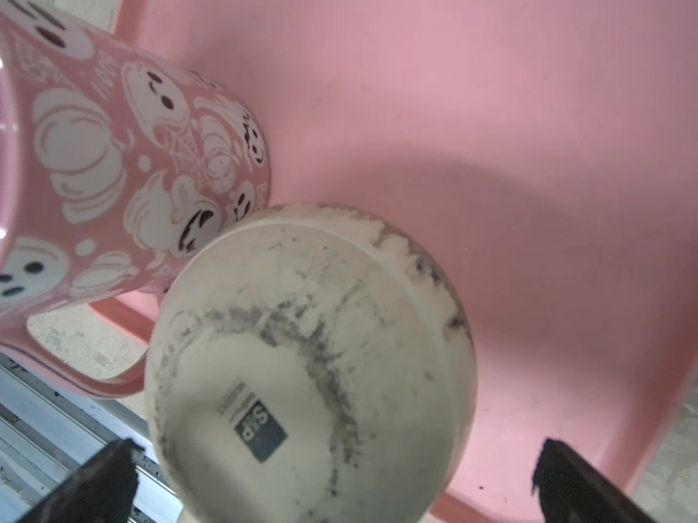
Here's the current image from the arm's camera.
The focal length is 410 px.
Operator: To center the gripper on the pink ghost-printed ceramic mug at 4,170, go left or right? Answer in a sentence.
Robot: With the gripper as reference, the pink ghost-printed ceramic mug at 4,170 sits to the left.
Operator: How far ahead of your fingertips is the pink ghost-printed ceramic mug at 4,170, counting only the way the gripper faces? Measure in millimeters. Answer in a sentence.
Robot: In the pointing direction, the distance still to close between the jaws and the pink ghost-printed ceramic mug at 4,170 is 18 millimeters.
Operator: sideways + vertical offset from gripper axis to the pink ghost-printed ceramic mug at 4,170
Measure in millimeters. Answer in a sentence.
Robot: To line the gripper up with the pink ghost-printed ceramic mug at 4,170 in its own frame, it should move 65 millimeters to the left and 61 millimeters up.
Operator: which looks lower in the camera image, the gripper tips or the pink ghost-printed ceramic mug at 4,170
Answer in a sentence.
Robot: The gripper tips are lower in the camera image.
